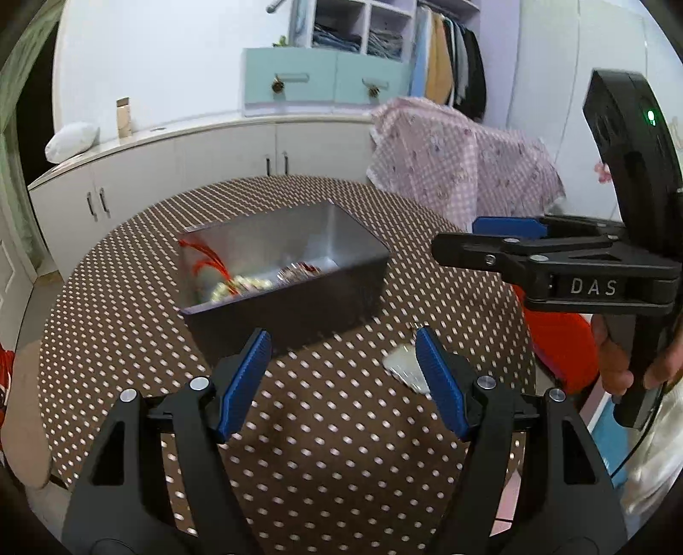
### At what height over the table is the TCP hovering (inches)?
2.3

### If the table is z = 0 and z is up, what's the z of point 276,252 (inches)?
1.0

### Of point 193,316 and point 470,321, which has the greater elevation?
point 193,316

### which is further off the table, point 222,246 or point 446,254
point 446,254

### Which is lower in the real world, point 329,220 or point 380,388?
point 380,388

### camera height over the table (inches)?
6.5

